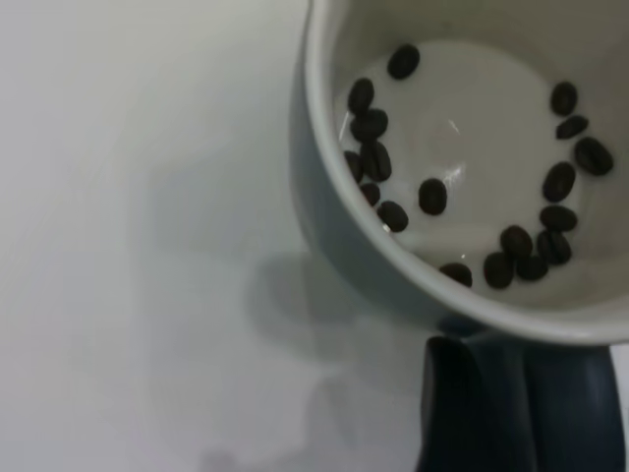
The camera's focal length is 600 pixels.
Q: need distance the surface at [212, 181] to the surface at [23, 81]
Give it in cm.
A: Approximately 7.7 cm
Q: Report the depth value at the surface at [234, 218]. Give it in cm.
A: Approximately 20.5 cm
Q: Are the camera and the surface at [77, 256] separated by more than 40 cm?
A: No
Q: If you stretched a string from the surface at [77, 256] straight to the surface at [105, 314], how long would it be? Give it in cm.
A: Approximately 2.2 cm
